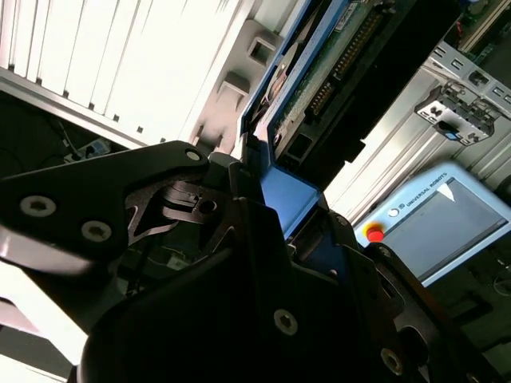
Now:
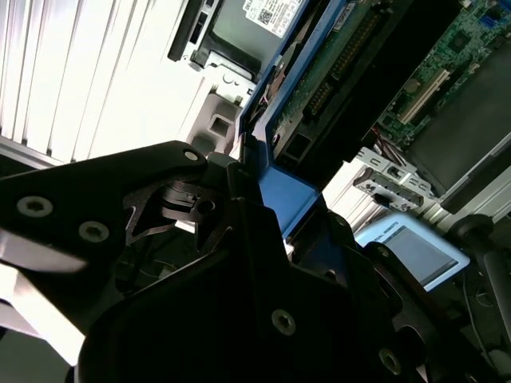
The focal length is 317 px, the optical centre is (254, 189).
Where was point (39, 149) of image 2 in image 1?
[55, 90]
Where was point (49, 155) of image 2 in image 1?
[65, 96]
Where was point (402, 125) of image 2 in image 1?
hidden
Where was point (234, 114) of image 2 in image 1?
[274, 43]
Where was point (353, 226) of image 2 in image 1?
[394, 181]
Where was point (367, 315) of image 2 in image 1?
on the gripper
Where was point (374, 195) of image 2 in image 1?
[437, 124]
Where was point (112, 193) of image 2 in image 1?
on the gripper
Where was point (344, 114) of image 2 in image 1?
moved
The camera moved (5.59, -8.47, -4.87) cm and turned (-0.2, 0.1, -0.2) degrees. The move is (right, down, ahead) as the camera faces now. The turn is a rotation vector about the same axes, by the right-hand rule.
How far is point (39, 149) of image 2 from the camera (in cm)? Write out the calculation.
In image 1: (55, 90)
Lens distortion: small
With the camera's turn undone = (55, 90) rotated by (0.2, -0.1, 0.2) degrees = (54, 88)
Parallax in y = 88 - 149 = -61 px
Pixels from centre = 88 - 189 = -101 px
Depth = (focal length · move down - pixels from centre · move ahead) / parallax = (317 · (-8.47) - (-101) · (-4.87)) / (-61) = (-2684.99 - 491.87) / (-61) = -3176.86 / (-61) = 52.1 cm
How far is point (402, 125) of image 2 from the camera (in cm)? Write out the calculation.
In image 1: hidden, so can't triangulate
Depth ≈ 47.1 cm
